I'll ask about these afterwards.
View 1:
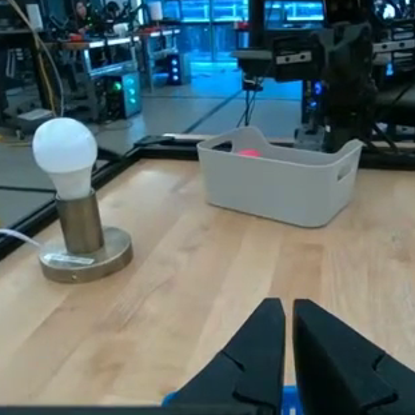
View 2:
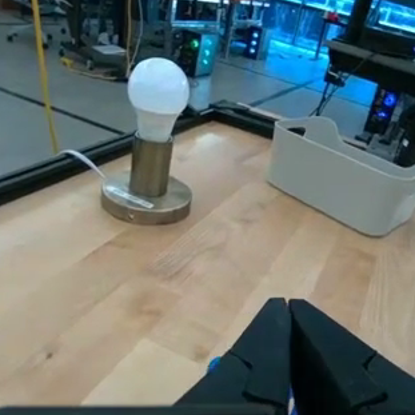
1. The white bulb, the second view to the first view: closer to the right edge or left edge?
left edge
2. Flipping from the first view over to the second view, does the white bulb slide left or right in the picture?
right
